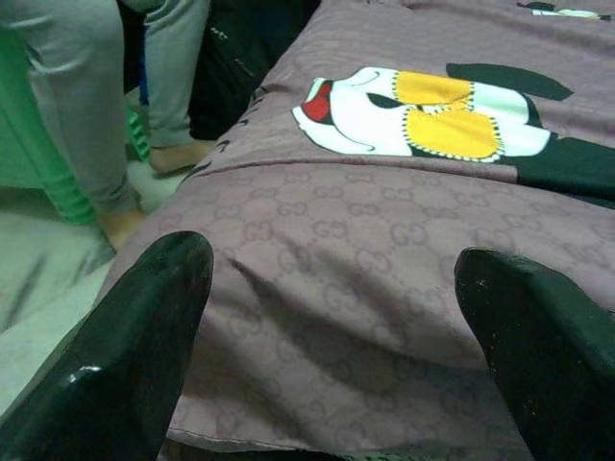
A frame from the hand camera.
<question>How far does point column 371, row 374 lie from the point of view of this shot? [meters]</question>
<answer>0.17 meters</answer>
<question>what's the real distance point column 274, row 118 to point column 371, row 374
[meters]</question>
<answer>0.22 meters</answer>
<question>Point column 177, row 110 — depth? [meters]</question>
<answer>0.94 meters</answer>
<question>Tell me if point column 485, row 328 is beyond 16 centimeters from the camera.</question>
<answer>nope</answer>
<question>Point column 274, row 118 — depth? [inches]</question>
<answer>13 inches</answer>
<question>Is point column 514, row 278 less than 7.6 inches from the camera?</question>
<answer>yep</answer>
